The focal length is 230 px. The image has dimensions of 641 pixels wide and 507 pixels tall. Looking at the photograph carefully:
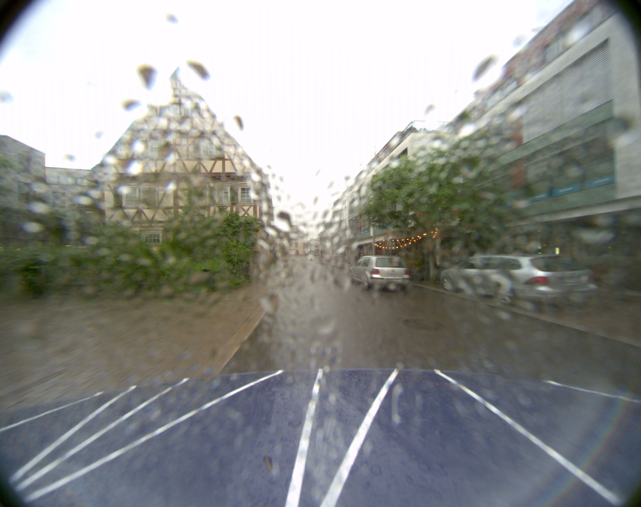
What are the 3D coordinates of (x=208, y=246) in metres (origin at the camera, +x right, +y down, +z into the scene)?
(-5.90, -0.48, 11.68)

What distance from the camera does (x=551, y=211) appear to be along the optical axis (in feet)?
32.4

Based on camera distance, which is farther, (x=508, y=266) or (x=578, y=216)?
(x=578, y=216)

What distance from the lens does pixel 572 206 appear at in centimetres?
912

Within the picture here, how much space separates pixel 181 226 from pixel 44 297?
514cm

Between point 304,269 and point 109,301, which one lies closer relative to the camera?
point 109,301

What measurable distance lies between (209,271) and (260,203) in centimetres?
698

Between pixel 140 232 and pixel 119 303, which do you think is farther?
pixel 140 232

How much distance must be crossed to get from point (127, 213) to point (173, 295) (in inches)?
383

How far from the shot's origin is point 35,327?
5246mm

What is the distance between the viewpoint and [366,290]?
9762 mm

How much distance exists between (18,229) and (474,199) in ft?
110

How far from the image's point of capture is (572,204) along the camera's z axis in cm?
915

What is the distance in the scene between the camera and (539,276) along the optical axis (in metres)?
5.63

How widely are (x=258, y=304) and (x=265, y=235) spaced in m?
13.7

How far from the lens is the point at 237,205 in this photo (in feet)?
48.0

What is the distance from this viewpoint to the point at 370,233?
2248 centimetres

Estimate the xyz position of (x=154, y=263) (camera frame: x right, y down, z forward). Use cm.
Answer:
(-664, 28, 894)

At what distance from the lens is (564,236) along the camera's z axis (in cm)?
1076

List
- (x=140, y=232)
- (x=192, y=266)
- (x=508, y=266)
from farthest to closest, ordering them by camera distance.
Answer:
(x=140, y=232), (x=192, y=266), (x=508, y=266)

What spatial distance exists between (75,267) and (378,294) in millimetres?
13829

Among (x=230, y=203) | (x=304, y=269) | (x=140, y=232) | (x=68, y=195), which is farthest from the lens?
(x=68, y=195)

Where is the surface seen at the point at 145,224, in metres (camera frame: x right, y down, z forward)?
(-11.25, -2.03, 14.37)
